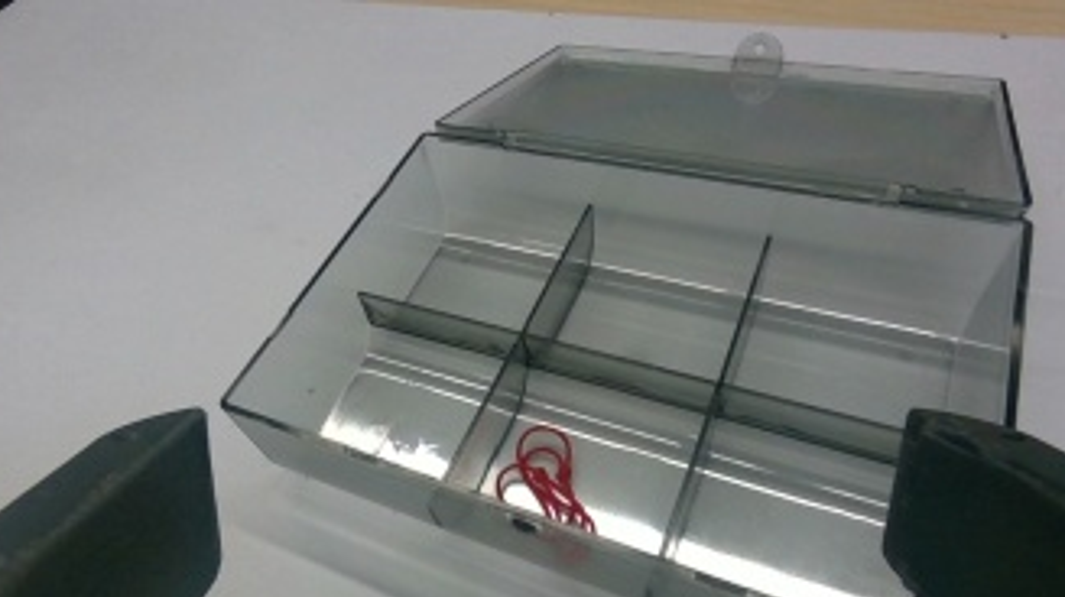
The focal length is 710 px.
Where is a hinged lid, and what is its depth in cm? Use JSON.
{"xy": [836, 131], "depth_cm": 26.9}
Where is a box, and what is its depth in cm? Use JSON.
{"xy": [683, 264], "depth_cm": 24.6}
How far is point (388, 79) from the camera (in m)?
0.35
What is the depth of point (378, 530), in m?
0.21
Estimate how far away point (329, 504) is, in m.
0.22
